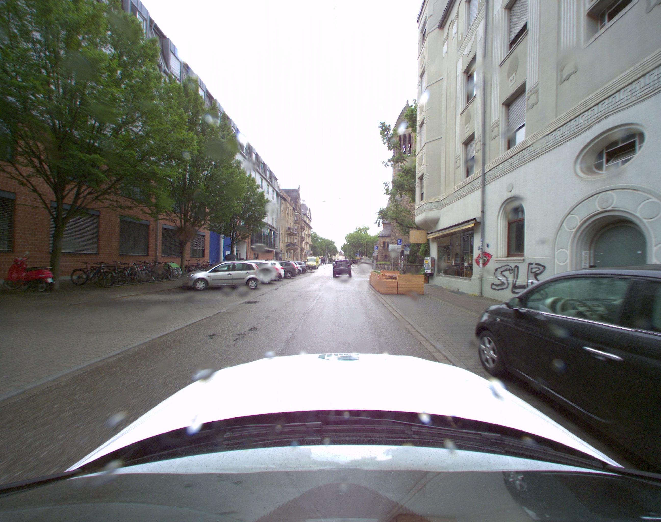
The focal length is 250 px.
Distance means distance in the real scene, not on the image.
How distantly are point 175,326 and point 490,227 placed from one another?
1122 centimetres

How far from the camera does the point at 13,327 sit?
17.2ft

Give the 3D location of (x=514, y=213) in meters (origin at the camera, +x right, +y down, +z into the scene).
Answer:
(6.71, -1.70, 9.25)

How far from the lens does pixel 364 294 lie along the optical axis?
11.4 metres

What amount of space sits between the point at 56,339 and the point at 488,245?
12810 millimetres

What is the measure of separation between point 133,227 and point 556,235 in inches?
874

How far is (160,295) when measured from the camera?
33.6 ft

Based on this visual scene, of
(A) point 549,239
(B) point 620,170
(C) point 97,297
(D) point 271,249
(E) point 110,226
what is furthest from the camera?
(D) point 271,249

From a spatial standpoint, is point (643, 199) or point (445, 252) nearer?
point (643, 199)

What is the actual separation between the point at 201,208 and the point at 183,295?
19.3ft

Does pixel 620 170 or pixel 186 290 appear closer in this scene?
pixel 620 170

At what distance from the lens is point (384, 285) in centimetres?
1153

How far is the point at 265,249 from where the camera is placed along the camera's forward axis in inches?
1746

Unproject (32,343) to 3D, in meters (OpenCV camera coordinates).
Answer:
(-5.41, 1.47, 4.41)

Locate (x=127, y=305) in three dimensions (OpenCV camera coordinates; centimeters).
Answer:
(-678, 149, 805)

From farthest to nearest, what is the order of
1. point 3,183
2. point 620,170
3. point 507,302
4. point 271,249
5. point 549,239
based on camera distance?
point 271,249, point 3,183, point 549,239, point 620,170, point 507,302

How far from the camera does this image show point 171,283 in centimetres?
1368

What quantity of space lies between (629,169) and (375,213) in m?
27.0

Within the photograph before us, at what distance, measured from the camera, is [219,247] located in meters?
29.5

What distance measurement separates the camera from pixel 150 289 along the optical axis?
446 inches

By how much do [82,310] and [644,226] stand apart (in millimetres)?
13407

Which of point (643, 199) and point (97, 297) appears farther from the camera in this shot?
point (97, 297)

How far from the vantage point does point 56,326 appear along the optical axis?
5.44 metres
